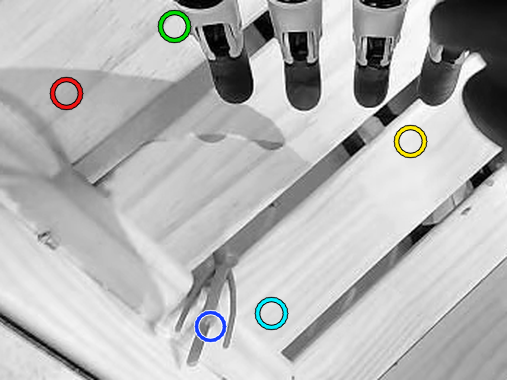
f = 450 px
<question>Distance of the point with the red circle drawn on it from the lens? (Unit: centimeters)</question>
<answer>20.3 centimeters</answer>
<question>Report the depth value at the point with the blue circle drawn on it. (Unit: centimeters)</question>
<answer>22.5 centimeters</answer>
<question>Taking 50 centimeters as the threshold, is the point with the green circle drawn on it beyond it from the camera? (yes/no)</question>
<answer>no</answer>
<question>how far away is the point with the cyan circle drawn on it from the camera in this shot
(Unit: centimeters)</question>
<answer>25.1 centimeters</answer>
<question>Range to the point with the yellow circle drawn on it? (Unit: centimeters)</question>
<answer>23.6 centimeters</answer>
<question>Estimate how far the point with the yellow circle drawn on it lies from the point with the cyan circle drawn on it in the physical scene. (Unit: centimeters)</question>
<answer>12.0 centimeters</answer>
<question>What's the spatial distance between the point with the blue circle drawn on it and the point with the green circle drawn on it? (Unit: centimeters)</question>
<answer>13.6 centimeters</answer>
